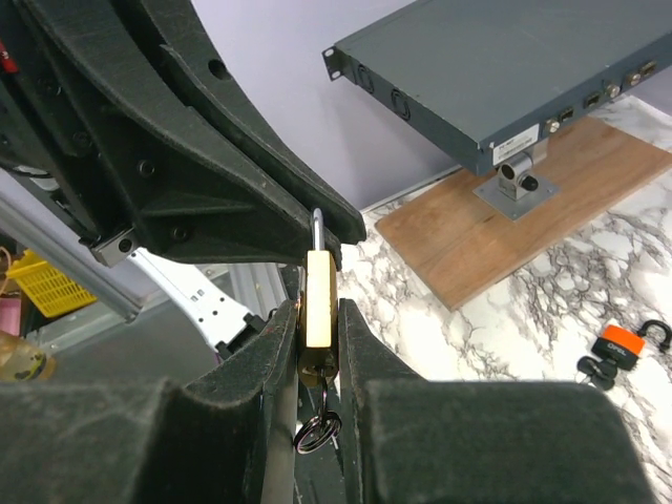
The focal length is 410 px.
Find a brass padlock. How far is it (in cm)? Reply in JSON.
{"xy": [318, 345], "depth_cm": 11.0}
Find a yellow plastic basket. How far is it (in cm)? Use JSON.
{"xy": [49, 289], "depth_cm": 167.3}
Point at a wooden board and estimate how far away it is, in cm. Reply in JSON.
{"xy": [460, 246], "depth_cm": 65.7}
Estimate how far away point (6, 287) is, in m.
1.775
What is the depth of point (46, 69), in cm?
12.6
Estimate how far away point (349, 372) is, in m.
0.084
